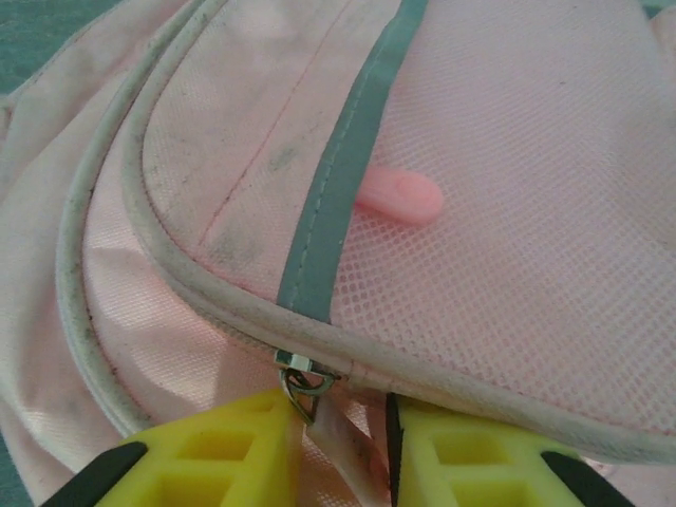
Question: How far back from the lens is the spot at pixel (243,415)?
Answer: Roughly 7.7 centimeters from the viewpoint.

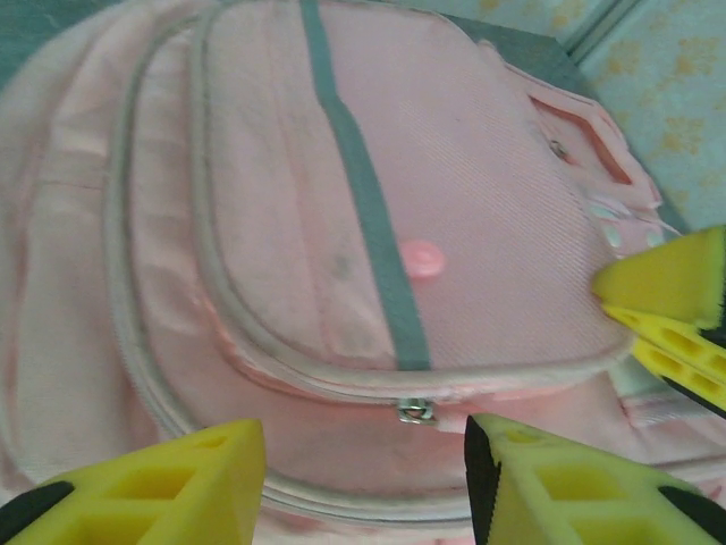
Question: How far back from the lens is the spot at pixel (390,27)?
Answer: Roughly 24.3 centimeters from the viewpoint.

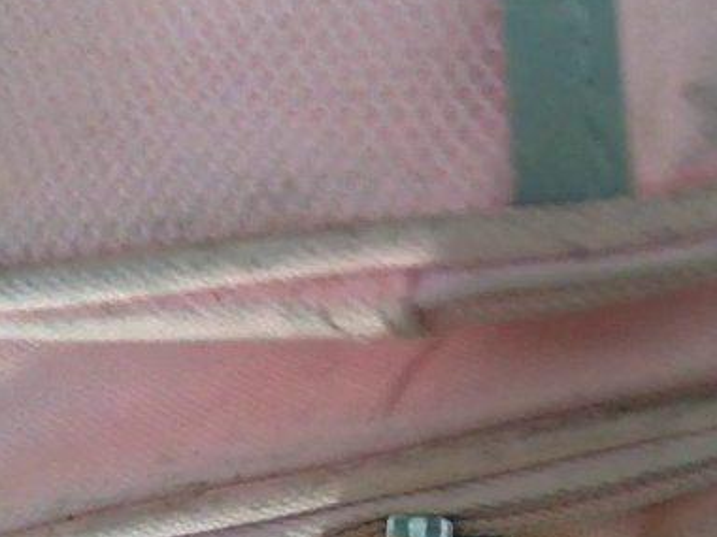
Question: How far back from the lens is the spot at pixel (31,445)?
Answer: Roughly 9.7 centimeters from the viewpoint.

